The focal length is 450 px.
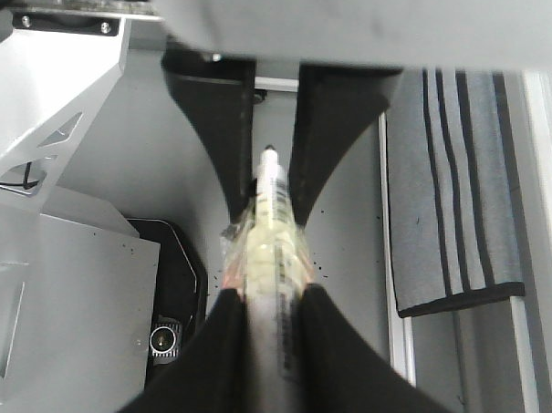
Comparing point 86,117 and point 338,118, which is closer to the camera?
point 338,118

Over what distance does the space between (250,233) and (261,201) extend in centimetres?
1.4

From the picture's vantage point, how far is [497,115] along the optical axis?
413mm

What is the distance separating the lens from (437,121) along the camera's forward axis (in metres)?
0.535

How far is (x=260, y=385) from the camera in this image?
0.088 meters

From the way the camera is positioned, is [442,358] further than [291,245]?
Yes

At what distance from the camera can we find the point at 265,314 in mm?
101

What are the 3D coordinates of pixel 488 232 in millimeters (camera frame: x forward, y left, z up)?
(418, -197, -24)

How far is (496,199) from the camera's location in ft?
1.344

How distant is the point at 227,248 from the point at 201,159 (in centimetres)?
108.1

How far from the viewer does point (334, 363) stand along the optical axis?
0.080 m

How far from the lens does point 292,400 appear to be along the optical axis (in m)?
0.086

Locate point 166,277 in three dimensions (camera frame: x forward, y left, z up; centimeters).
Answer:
(94.6, 23.1, -15.0)

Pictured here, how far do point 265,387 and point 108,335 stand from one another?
0.650 meters

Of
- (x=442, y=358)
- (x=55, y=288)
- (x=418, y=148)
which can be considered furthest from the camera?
(x=442, y=358)

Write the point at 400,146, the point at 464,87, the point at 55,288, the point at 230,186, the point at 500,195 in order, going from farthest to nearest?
1. the point at 400,146
2. the point at 55,288
3. the point at 464,87
4. the point at 500,195
5. the point at 230,186

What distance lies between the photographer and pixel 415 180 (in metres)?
0.586

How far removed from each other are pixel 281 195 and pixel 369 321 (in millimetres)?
990

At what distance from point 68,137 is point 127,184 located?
75.4 centimetres

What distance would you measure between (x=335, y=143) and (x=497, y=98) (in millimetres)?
347

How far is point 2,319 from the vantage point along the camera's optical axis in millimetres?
426

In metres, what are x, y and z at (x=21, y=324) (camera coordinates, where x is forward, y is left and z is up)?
(0.459, 0.259, -0.119)

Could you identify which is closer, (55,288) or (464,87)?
(464,87)
